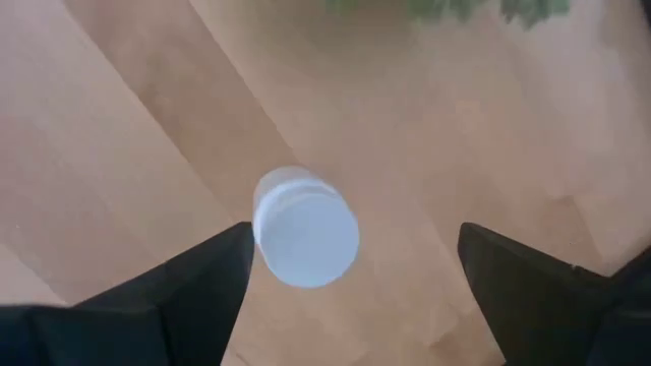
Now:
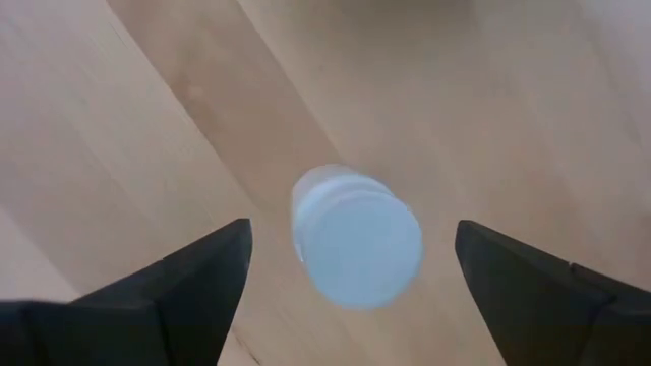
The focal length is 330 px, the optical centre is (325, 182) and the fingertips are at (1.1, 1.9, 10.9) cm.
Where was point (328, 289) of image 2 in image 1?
[283, 273]
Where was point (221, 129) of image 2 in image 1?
[186, 134]
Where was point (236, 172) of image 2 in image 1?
[202, 173]
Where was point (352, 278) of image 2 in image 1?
[302, 263]
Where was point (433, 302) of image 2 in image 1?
[375, 282]
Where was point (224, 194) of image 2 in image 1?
[192, 195]
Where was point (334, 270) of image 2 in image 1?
[288, 258]
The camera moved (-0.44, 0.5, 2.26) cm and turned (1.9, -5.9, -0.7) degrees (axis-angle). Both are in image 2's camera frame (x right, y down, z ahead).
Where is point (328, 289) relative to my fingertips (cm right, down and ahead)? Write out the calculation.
In image 1: (283, 273)
Lens distortion: small
With the camera's turn undone = (283, 273) rotated by (-1.9, 5.9, 0.7) degrees = (316, 284)
Disparity in x = 316 - 328 = -12 px
Pixels from centre = 316 - 325 = -9 px
Depth = (focal length * move right - pixels from centre * move ahead) / disparity = (330 * (-0.44) - (-9) * 2.26) / (-12) = (-145.2 - (-20.34)) / (-12) = -124.86 / (-12) = 10.4 cm
Right of the camera = (x - centre x) * depth / focal length = (328 - 325) * 10.4 / 330 = 0.1 cm
Down from the camera = (y - centre y) * depth / focal length = (289 - 182) * 10.4 / 330 = 3.4 cm
Offset = (right, down, depth) - fingertips = (0.1, 3.4, 10.4) - (1.1, 1.9, 10.9) = (-1.0, 1.5, -0.5) cm
If I closed now, would that point be between the fingertips? maybe
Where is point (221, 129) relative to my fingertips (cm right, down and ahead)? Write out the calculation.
In image 1: (186, 134)
Lens distortion: small
With the camera's turn undone = (186, 134) rotated by (-1.9, 5.9, 0.7) degrees = (225, 145)
Disparity in y = 145 - 129 = 16 px
Pixels from centre = 145 - 182 = -37 px
Depth = (focal length * move down - pixels from centre * move ahead) / disparity = (330 * 0.5 - (-37) * 2.26) / 16 = (165 - (-83.62)) / 16 = 248.62 / 16 = 15.5 cm
Right of the camera = (x - centre x) * depth / focal length = (221 - 325) * 15.5 / 330 = -4.9 cm
Down from the camera = (y - centre y) * depth / focal length = (129 - 182) * 15.5 / 330 = -2.5 cm
Offset = (right, down, depth) - fingertips = (-4.9, -2.5, 15.5) - (1.1, 1.9, 10.9) = (-6.0, -4.4, 4.6) cm
If I closed now, would that point be between the fingertips? no
